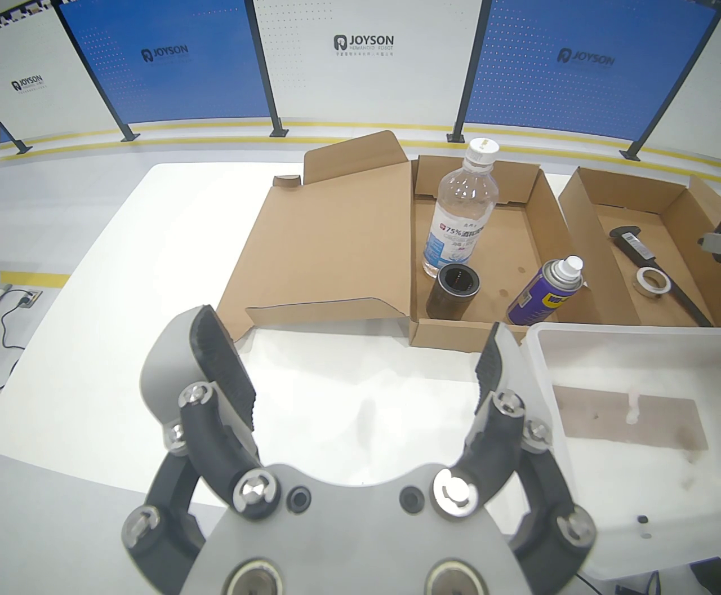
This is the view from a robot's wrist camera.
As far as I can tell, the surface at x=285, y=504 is 2.3 in from the camera.
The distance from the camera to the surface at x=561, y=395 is 12.2 in.
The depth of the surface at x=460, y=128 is 81.5 in.
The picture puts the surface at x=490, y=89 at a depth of 73.0 in.
